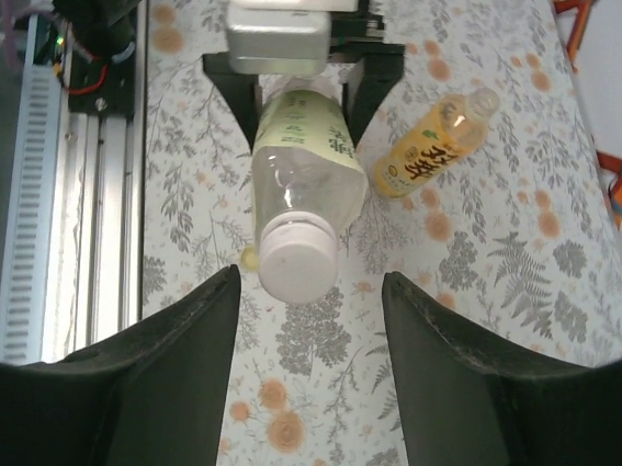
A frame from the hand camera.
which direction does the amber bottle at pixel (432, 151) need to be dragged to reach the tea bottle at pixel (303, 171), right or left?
Left
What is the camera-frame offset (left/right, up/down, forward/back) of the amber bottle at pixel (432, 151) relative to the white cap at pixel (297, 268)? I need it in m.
Right 0.130 m; up 0.092 m; forward 0.297 m
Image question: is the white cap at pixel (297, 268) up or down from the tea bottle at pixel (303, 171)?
Down
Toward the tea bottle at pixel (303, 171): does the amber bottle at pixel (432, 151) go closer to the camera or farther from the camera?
Closer
